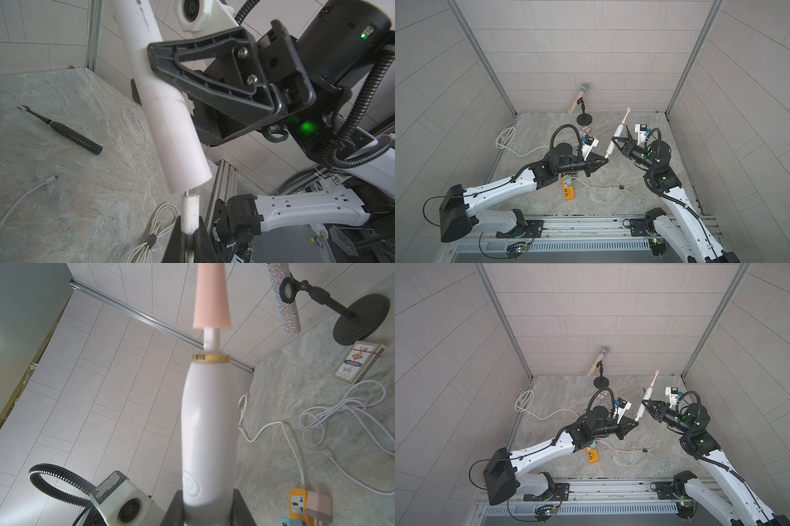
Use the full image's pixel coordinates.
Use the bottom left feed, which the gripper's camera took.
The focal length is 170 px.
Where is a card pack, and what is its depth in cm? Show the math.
Position in the image: (356, 362)
Endpoints: (348, 353), (370, 369)
Size in the image = sqrt((370 - 348)^2 + (369 - 353)^2) = 27 px
Real size ≈ 5.7 cm
Distance from the camera = focal length * real size / size in the image = 170 * 5.7 / 27 = 35.9 cm
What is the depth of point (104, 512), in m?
0.150
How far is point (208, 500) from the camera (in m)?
0.069
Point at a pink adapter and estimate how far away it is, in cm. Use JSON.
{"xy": [318, 506], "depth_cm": 33.8}
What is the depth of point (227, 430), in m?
0.066
